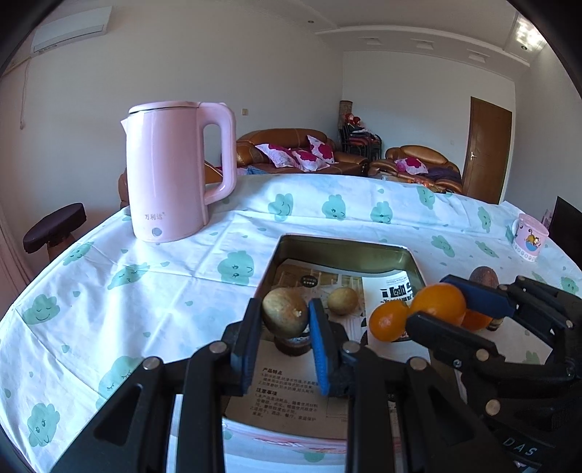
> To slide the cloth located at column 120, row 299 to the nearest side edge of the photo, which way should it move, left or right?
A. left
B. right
A
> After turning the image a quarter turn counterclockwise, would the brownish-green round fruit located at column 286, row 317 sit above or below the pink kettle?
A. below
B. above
B
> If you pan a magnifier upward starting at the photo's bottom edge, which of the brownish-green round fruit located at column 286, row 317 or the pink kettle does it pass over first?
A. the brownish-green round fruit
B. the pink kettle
A
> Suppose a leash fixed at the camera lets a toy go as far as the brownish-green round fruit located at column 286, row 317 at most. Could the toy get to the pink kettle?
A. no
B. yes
A
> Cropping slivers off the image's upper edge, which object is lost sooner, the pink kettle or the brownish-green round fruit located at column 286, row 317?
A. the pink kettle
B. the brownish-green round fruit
A
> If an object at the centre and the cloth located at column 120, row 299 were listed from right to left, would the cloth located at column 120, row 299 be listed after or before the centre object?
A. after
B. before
A
